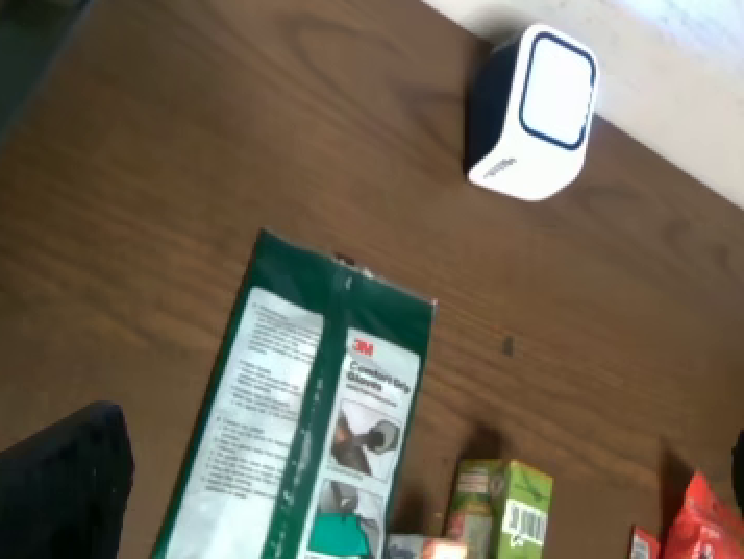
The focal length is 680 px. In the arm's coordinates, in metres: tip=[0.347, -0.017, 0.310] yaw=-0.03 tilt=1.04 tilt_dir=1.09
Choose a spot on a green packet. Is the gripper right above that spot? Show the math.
Green packet: pixel (290, 470)
Where the gripper would land: (39, 485)
Gap right in the image ≈ 0.126 m
Gap up in the image ≈ 0.012 m
Image right, in the arm's axes = (cos(yaw), sin(yaw)) = (cos(-0.03), sin(-0.03)) = (1.000, -0.030)
Image up, in the arm's axes = (-sin(yaw), cos(yaw)) = (0.030, 1.000)
Move = gap right * image right + gap up * image up = 0.126 * (1.000, -0.030) + 0.012 * (0.030, 1.000) = (0.126, 0.008) m
Goal = tip + move = (0.347, -0.017) + (0.126, 0.008) = (0.473, -0.009) m
Distance to move = sqrt(0.126^2 + 0.008^2) = 0.126 m
Lined up (within 0.02 m)? 0.126 >= 0.02, so no
